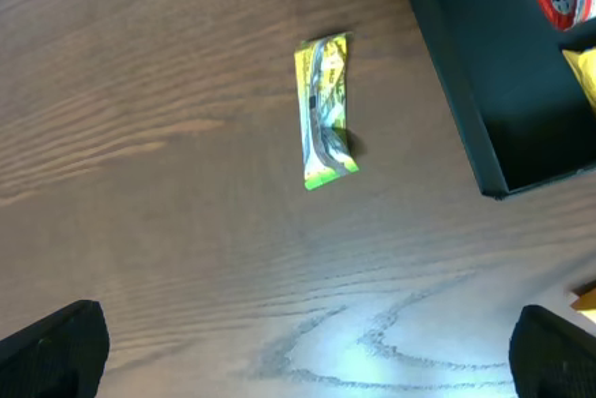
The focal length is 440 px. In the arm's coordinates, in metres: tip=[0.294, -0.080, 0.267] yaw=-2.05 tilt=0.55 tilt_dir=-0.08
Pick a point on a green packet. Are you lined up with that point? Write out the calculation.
Green packet: at (324, 111)
Where the gripper would land: (381, 227)
Offset right in the image ≈ -0.043 m
Offset up in the image ≈ 0.092 m
Image right, in the arm's axes = (cos(yaw), sin(yaw)) = (cos(-2.05), sin(-2.05)) = (-0.461, -0.887)
Image up, in the arm's axes = (-sin(yaw), cos(yaw)) = (0.887, -0.461)
Move = offset right × image right + offset up × image up = -0.043 × (-0.461, -0.887) + 0.092 × (0.887, -0.461) = (0.101, -0.004) m
Target = tip + move = (0.294, -0.080) + (0.101, -0.004) = (0.395, -0.084) m
Length of the move = √(0.101² + (-0.004)²) = 0.101 m
Lined up (within 0.02 m)? 0.101 ≥ 0.02, so no
